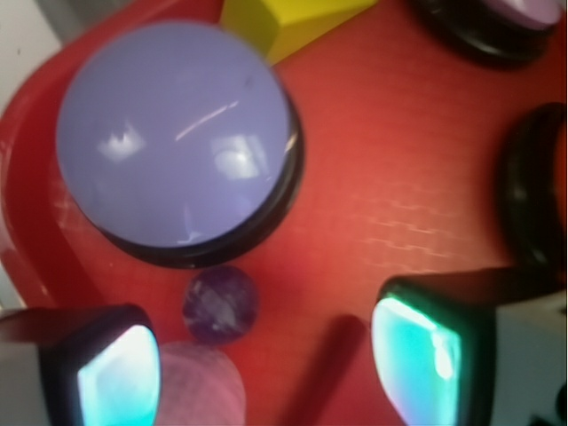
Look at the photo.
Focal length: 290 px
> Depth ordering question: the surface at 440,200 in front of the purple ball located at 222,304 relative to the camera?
No
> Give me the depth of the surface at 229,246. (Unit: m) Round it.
0.09 m
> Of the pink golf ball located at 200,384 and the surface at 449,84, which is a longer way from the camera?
The surface at 449,84
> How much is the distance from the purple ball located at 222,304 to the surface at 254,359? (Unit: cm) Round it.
4 cm
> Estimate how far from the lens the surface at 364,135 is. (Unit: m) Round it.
0.12 m
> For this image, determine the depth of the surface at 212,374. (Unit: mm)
85 mm
